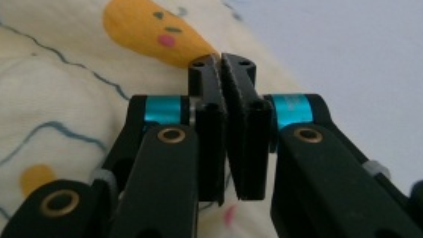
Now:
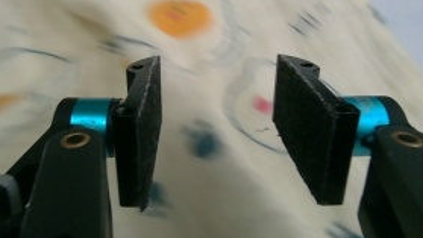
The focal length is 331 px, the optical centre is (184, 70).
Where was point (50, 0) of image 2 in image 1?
out of view
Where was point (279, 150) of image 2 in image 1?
hidden
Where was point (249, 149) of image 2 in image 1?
hidden
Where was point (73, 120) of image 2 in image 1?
on the gripper
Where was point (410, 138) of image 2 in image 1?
on the gripper
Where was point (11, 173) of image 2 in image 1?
on the gripper
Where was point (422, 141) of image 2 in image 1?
on the gripper
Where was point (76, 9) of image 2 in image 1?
out of view
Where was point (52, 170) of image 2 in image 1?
on the gripper
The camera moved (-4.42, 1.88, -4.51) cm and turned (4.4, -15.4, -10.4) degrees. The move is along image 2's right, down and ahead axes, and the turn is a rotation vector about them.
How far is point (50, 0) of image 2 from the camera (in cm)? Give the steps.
In image 1: out of view, so can't triangulate
Depth by eye ~ 20.3 cm
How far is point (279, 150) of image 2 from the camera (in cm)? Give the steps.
In image 1: hidden, so can't triangulate
Depth by eye ~ 15.0 cm
